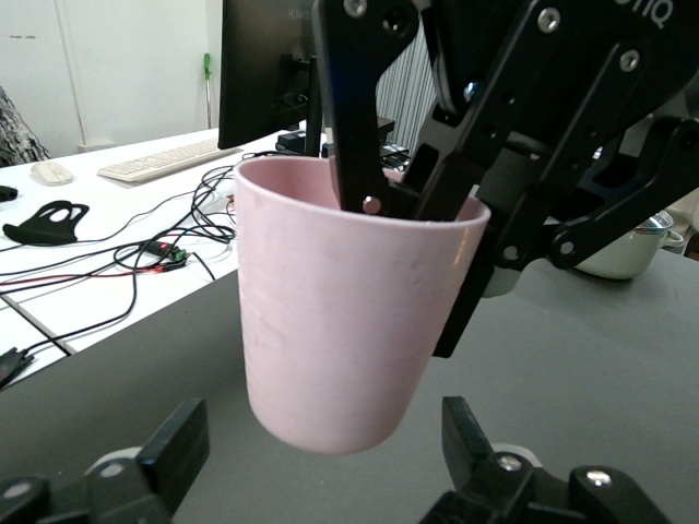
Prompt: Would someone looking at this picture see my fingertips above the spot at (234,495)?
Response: Yes.

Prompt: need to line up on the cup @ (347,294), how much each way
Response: Adjust 0.9 centimeters to the right and 5.7 centimeters up.

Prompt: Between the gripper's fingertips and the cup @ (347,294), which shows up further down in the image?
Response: In the image, the gripper's fingertips appear further down.

